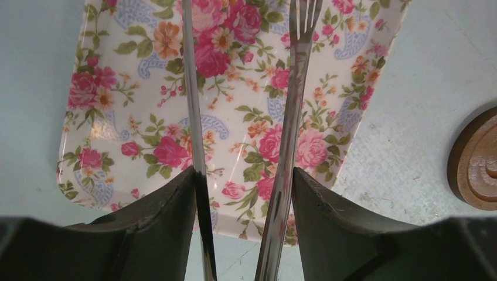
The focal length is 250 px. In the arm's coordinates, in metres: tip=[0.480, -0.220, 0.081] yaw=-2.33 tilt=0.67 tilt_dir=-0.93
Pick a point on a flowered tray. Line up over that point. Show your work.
Flowered tray: at (126, 143)
Where the gripper would land: (237, 145)
Gap right in the image ≈ -0.087 m
Gap up in the image ≈ 0.006 m
Image right, in the arm's axes = (cos(yaw), sin(yaw)) = (cos(-2.33), sin(-2.33)) = (-0.688, -0.725)
Image up, in the arm's axes = (-sin(yaw), cos(yaw)) = (0.725, -0.688)
Move = gap right · image right + gap up · image up = -0.087 · (-0.688, -0.725) + 0.006 · (0.725, -0.688) = (0.064, 0.059) m
Target = tip + move = (0.480, -0.220) + (0.064, 0.059) = (0.544, -0.161) m
Distance to move = √(0.064² + 0.059²) = 0.087 m
Lined up before the move (within 0.02 m)? 0.087 ≥ 0.02, so no
